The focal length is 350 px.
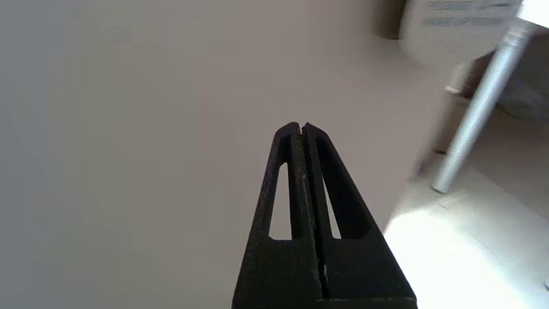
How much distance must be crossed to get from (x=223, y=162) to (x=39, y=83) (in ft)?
0.566

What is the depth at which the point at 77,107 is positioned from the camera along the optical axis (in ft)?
0.944

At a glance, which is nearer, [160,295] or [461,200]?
[160,295]

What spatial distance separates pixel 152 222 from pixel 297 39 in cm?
25.8

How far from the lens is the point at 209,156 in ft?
1.148

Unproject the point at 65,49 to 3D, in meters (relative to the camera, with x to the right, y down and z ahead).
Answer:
(-0.158, -0.079, 0.257)

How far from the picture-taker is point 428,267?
1.098 m

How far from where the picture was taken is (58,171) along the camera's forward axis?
323mm

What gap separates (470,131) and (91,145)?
1168mm

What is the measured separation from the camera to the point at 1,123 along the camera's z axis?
281 mm

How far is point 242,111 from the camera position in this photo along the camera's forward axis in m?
0.323

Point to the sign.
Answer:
(461, 16)

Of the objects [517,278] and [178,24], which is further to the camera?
[517,278]

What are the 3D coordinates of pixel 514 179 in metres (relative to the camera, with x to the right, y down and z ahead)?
(0.969, 0.100, 1.409)

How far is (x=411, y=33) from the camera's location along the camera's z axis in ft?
0.826

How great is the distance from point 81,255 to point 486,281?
1132mm

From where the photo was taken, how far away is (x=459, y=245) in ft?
3.819

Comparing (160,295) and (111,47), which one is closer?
(111,47)
